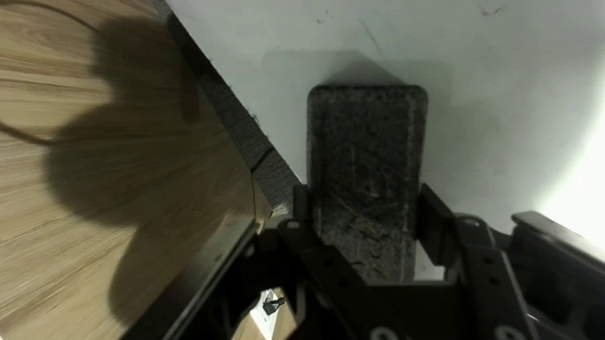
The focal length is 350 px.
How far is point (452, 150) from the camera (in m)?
0.171
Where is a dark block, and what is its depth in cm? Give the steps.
Location: (367, 160)
Edges: (306, 176), (419, 185)
Size in the image = √((419 − 306)² + (185 − 176)²) = 113 px
Real size ≈ 4.8 cm
Distance from the camera = focal length × real size / size in the image = 350 × 4.8 / 113 = 14.9 cm
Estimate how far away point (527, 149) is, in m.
0.167
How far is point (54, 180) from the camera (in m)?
0.380
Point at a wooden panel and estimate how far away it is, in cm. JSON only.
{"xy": [42, 226], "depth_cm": 34.1}
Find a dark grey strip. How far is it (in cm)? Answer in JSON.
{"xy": [221, 113], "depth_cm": 99.0}
